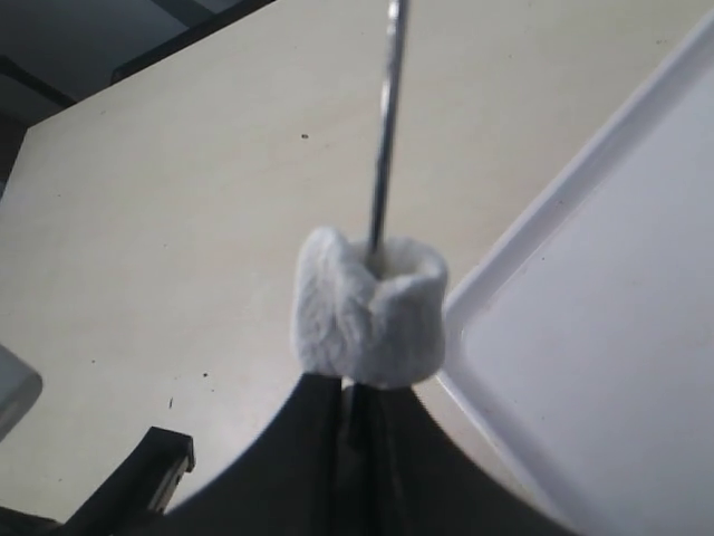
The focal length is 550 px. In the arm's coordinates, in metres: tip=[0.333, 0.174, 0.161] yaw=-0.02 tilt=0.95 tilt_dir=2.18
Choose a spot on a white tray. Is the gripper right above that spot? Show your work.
White tray: at (581, 326)
Going straight down, the gripper lands at: (597, 428)
Gap right in the image ≈ -0.001 m
Gap up in the image ≈ 0.047 m
Image right, in the arm's axes = (cos(yaw), sin(yaw)) = (cos(-0.02), sin(-0.02)) = (1.000, -0.020)
Image up, in the arm's axes = (-sin(yaw), cos(yaw)) = (0.020, 1.000)
Move = gap right × image right + gap up × image up = -0.001 × (1.000, -0.020) + 0.047 × (0.020, 1.000) = (0.000, 0.047) m
Goal = tip + move = (0.333, 0.174) + (0.000, 0.047) = (0.333, 0.221) m
Distance to move = √(0.000² + 0.047²) = 0.047 m
Lined up (within 0.02 m)? 0.047 ≥ 0.02, so no
